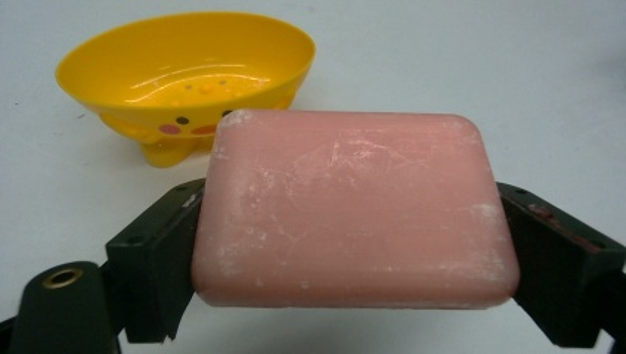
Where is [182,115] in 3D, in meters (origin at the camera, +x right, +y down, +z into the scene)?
(-0.060, -0.028, 0.148)

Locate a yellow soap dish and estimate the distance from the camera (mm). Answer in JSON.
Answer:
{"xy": [188, 70], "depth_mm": 195}

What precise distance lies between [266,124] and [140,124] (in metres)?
0.10

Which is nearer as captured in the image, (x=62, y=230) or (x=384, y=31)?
(x=62, y=230)

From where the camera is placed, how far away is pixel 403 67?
0.26 m

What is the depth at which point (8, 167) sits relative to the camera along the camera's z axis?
18.5 cm

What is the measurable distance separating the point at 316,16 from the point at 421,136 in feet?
0.82

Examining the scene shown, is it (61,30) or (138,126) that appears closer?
(138,126)

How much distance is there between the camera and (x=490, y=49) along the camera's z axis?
284 mm

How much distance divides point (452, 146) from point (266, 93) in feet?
0.33

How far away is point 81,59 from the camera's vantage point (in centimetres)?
16.3

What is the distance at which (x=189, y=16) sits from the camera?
18.3 centimetres

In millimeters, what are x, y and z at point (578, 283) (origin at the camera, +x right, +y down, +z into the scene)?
(52, 21, 62)

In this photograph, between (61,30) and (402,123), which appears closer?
(402,123)

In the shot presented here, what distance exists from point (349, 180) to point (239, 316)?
0.354 feet

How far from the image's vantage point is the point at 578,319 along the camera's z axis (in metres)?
0.06

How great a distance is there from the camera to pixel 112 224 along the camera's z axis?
171 mm

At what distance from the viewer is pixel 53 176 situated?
7.24 inches
